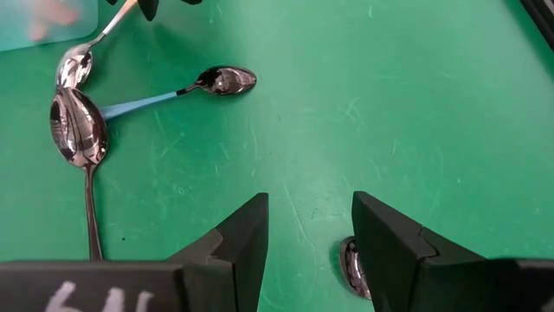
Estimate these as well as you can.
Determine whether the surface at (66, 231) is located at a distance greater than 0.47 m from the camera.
No

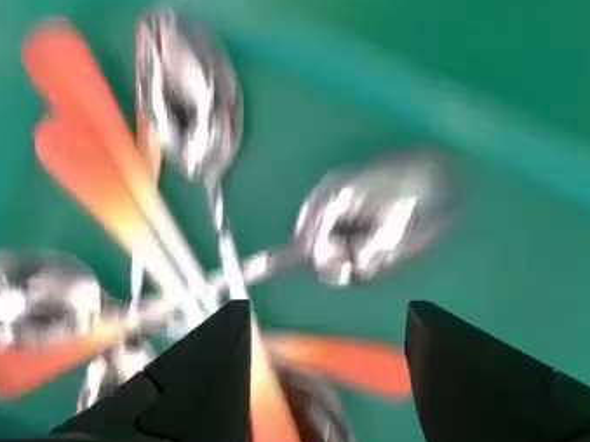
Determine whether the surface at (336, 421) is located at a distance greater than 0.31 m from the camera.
No

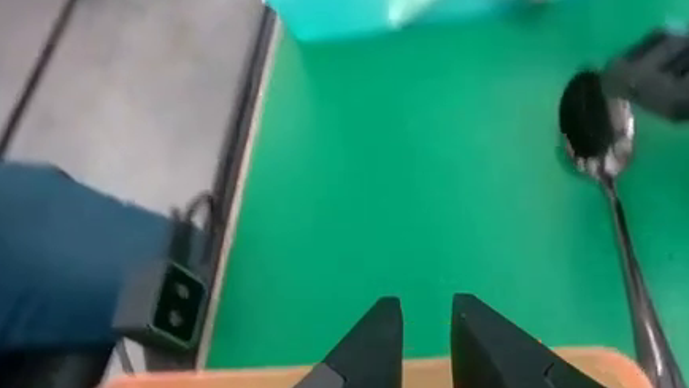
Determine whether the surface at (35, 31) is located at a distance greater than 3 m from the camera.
No

